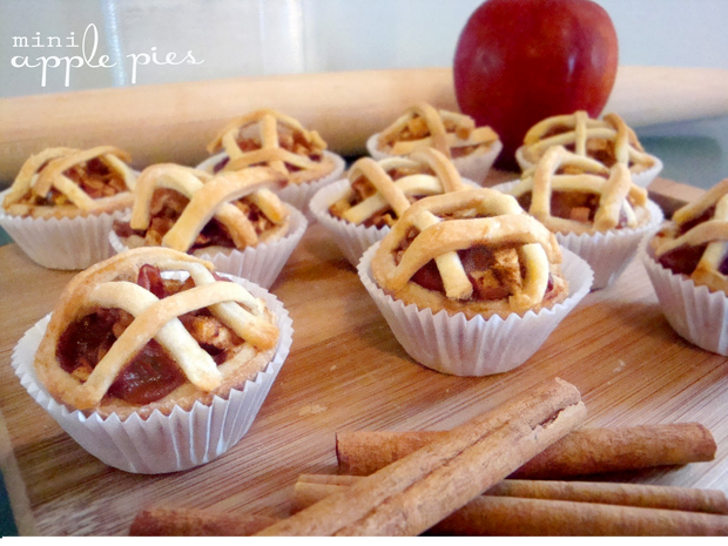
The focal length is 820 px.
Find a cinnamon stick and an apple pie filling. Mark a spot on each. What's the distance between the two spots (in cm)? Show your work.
Cinnamon stick: pixel (551, 458), depth ≈ 15.8 cm
Apple pie filling: pixel (153, 356), depth ≈ 16.1 cm
Gap in the image plane ≈ 7.9 cm
Depth gap = 16.1 - 15.8 = 0.3 cm
Straight-line distance = √(gap in the image plane² + depth gap²) = √(7.9² + 0.3²) = 7.9 cm
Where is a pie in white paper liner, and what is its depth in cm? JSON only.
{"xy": [160, 429], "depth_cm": 15.7}
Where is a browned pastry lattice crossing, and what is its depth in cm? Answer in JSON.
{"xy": [580, 194], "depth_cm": 22.9}
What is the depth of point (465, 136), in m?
0.29
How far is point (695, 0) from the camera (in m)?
0.21
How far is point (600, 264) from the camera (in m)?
0.23
